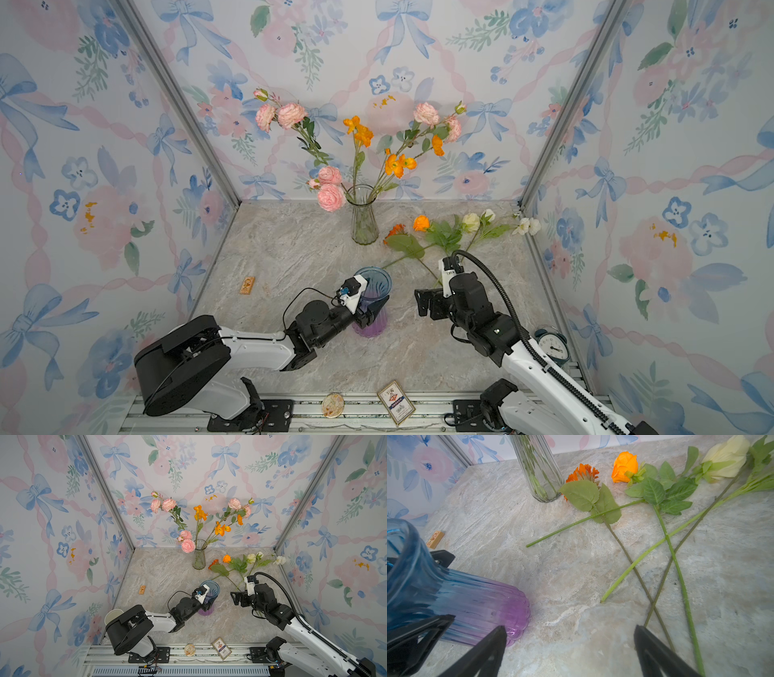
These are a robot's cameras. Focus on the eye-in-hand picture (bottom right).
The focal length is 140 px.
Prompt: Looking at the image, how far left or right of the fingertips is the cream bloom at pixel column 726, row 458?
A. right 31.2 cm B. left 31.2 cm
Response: A

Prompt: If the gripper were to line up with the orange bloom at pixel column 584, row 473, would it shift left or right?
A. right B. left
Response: A

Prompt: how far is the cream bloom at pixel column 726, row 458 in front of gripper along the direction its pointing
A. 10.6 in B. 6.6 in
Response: A

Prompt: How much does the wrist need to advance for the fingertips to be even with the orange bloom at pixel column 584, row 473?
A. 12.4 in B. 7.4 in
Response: A

